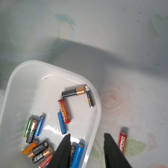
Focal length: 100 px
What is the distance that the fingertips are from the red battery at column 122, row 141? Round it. 5 inches
